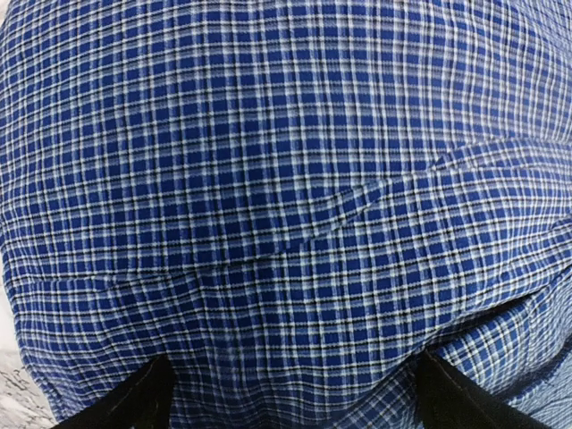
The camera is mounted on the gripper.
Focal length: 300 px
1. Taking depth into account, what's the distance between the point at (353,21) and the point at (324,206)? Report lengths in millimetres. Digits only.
61
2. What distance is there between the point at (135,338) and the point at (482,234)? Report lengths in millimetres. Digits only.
125
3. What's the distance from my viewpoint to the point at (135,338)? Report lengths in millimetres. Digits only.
89
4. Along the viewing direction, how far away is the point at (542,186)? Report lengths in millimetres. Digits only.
93
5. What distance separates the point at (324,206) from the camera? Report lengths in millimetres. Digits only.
92
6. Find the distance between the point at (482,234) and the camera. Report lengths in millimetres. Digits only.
90
